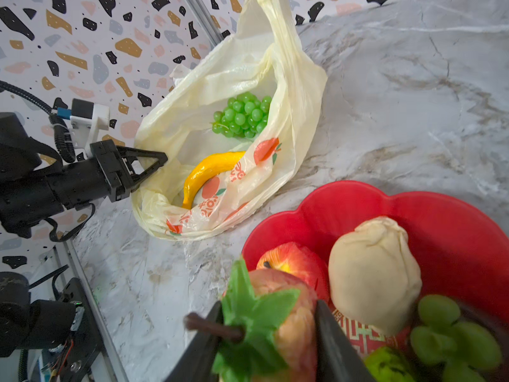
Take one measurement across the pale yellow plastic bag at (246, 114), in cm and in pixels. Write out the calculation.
Physical size ≈ 33.1 cm
Endpoints: (145, 230), (303, 50)
Size in the image = sqrt((303 - 145)^2 + (230 - 50)^2) = 240 px
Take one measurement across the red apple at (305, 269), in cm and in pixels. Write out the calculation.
Physical size ≈ 5.6 cm
Endpoints: (267, 251), (327, 279)
Size in the image = sqrt((327 - 267)^2 + (279 - 251)^2) = 66 px
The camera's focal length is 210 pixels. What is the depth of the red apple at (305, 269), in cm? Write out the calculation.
Distance from the camera = focal length * physical size / size in the image = 210 * 5.6 / 66 = 17.8 cm
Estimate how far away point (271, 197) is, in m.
0.32
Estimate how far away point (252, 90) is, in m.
0.35
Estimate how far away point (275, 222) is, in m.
0.24
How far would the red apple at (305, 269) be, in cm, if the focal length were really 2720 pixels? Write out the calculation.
Distance from the camera = focal length * physical size / size in the image = 2720 * 5.6 / 66 = 230.8 cm
